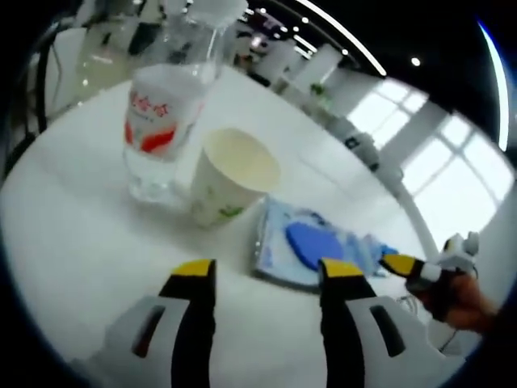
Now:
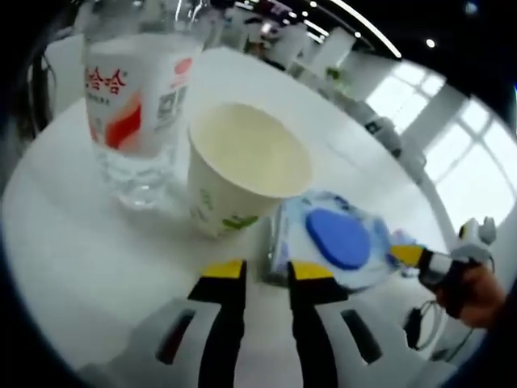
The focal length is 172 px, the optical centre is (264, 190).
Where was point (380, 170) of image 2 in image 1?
[355, 184]
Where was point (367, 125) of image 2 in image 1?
[346, 141]
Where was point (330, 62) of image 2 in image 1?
[315, 78]
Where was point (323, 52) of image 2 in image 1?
[309, 68]
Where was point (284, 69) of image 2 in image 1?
[269, 84]
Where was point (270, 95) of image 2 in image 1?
[255, 113]
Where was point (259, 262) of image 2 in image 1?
[245, 253]
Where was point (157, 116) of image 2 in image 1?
[183, 137]
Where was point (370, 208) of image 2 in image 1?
[342, 216]
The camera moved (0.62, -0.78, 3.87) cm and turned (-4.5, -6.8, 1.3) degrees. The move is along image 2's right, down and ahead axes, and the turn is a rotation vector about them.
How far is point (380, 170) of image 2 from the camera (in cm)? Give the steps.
In image 1: (355, 184)
Lens distortion: too large to triangulate
Depth by eye: about 50.3 cm
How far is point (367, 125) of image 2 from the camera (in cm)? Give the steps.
In image 1: (346, 141)
Lens distortion: too large to triangulate
Depth by eye: about 213.1 cm
